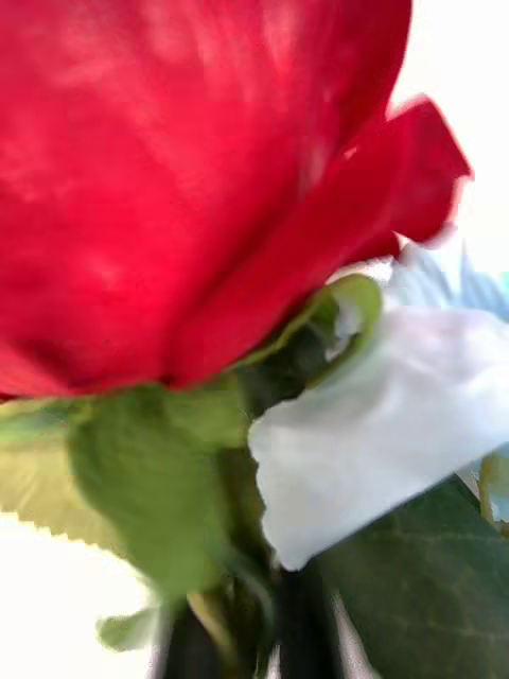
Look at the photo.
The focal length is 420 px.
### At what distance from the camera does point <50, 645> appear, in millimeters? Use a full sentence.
Along the camera's viewing axis, point <50, 645> is 103 mm out.

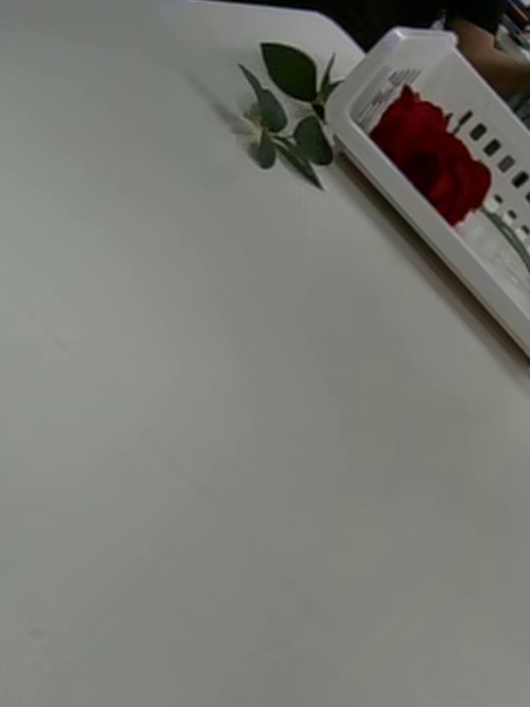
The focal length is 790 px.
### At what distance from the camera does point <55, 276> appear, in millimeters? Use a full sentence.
Along the camera's viewing axis, point <55, 276> is 401 mm out.

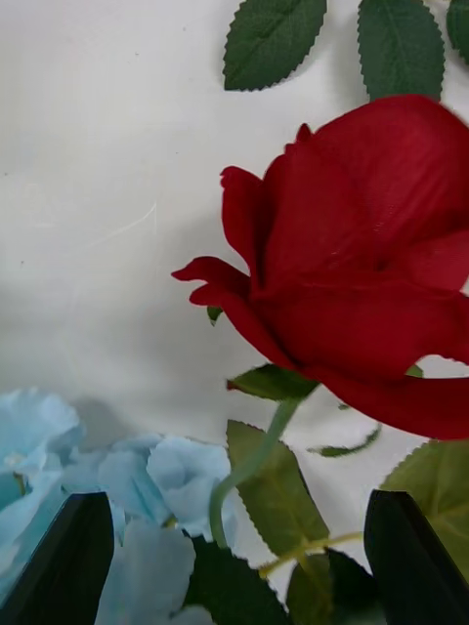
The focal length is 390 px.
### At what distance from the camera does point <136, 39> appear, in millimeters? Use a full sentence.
Along the camera's viewing axis, point <136, 39> is 148 mm out.

